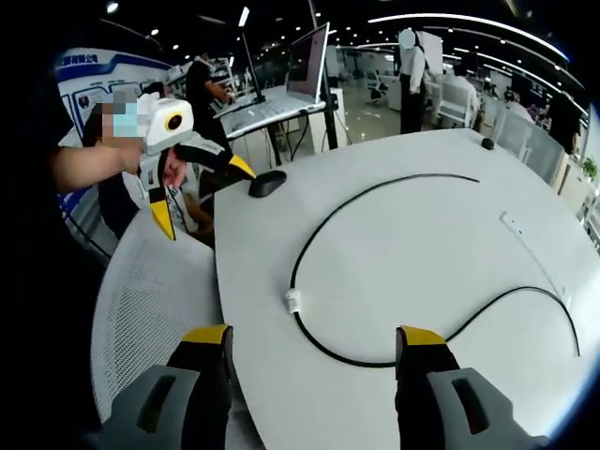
Say the depth of point [267, 238]. About 34.6 cm
Farther one, the gland near [292, 300] or point [389, 130]? Point [389, 130]
How far away from the viewer does point [257, 245] sit? About 34.0 cm
What's the range from the camera to point [299, 346]? About 21.6 cm
how far apart point [257, 245] and the gland near [292, 300] About 13.4 cm
Which one's nearer, point [440, 125] or point [240, 126]? Point [240, 126]
Estimate depth: point [393, 211]. About 34.7 cm
